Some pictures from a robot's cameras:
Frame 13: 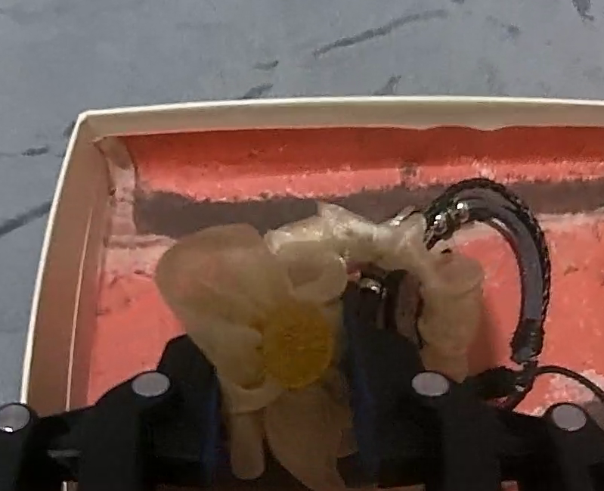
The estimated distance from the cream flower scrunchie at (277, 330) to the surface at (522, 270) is 9.1cm.
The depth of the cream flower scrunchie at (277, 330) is 9.5cm.
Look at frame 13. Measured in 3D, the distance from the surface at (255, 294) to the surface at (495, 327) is 8.4cm.
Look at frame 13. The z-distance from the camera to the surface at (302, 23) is 18.9cm.
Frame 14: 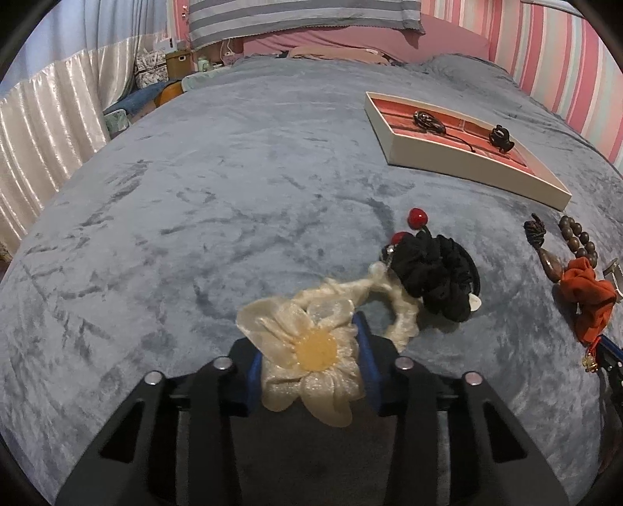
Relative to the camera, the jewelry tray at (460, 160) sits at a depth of 20.8cm.
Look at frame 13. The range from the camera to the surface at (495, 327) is 13.8cm.
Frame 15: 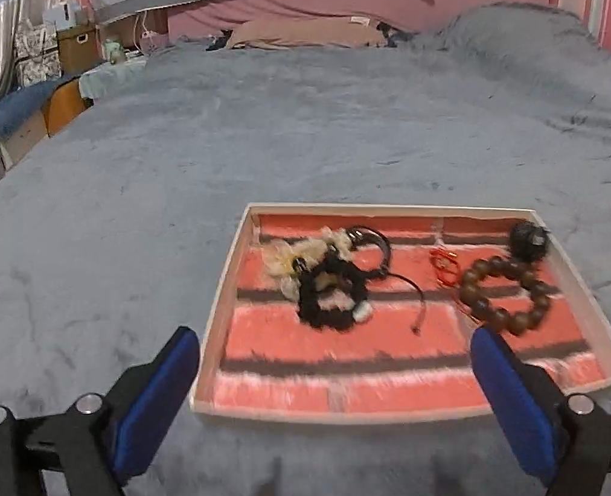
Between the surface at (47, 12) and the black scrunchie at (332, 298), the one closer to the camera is the black scrunchie at (332, 298).
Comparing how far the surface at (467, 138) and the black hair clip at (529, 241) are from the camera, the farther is the surface at (467, 138).
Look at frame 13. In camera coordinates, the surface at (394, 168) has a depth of 15.8cm.
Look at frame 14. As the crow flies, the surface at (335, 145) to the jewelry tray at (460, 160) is 14.3cm.
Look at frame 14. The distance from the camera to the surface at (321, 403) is 8.3cm.
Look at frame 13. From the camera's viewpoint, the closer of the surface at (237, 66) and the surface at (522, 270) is the surface at (522, 270).
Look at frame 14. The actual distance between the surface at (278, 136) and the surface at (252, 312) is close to 24.4cm.
